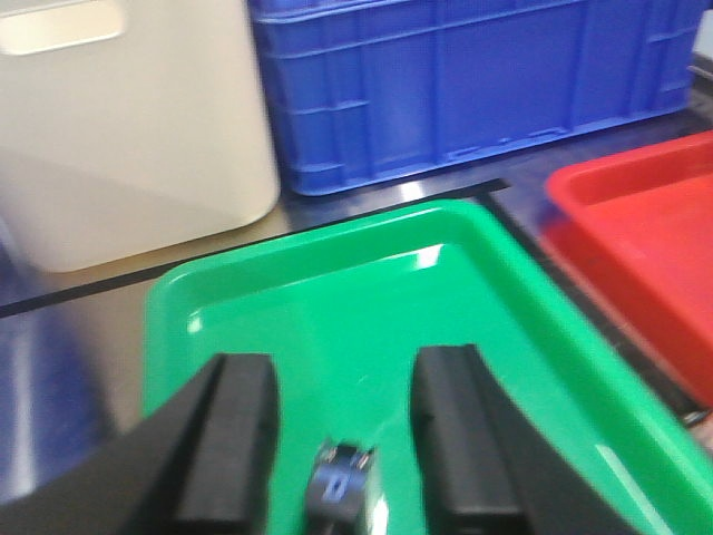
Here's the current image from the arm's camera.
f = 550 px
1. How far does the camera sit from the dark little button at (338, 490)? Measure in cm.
25.5
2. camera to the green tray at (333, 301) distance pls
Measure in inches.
16.0
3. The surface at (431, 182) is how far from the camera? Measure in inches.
20.5
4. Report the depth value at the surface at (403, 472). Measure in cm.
29.9
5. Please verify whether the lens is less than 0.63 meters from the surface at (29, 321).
yes
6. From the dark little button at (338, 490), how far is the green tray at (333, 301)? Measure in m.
0.168
